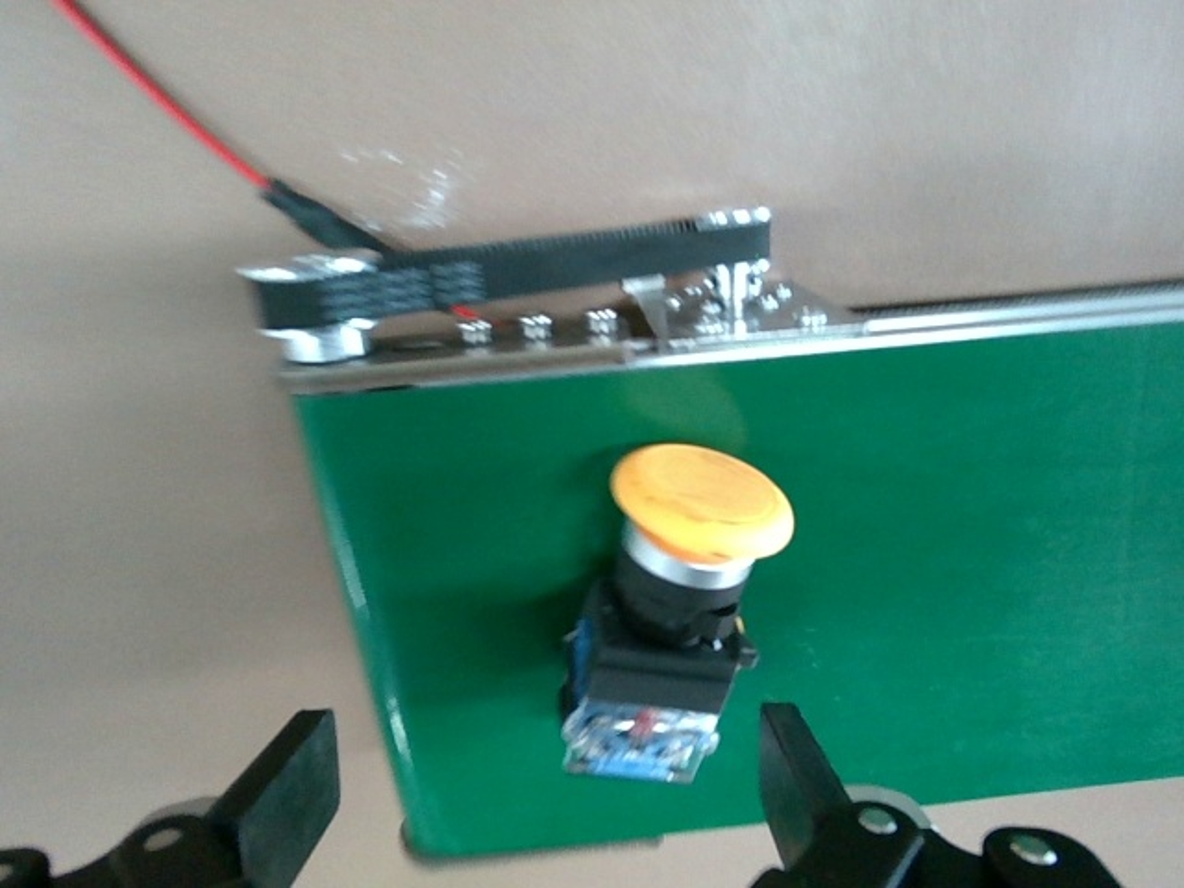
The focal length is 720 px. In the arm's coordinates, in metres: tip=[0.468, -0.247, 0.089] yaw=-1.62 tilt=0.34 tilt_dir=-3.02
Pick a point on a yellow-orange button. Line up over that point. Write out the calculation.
Yellow-orange button: at (705, 507)
Going straight down, the gripper lands at: (552, 647)
Error right in the picture ≈ 0.036 m
Error up in the picture ≈ 0.049 m
Picture right, in the arm's axes = (cos(yaw), sin(yaw)) = (cos(-1.62), sin(-1.62)) = (-0.049, -0.999)
Picture up, in the arm's axes = (-sin(yaw), cos(yaw)) = (0.999, -0.049)
Move = error right × picture right + error up × picture up = 0.036 × (-0.049, -0.999) + 0.049 × (0.999, -0.049) = (0.047, -0.038) m
New position = tip + move = (0.468, -0.247) + (0.047, -0.038) = (0.515, -0.285) m
Distance to move = √(0.047² + (-0.038)²) = 0.060 m
Lined up already (within 0.02 m)? 0.060 ≥ 0.02, so no
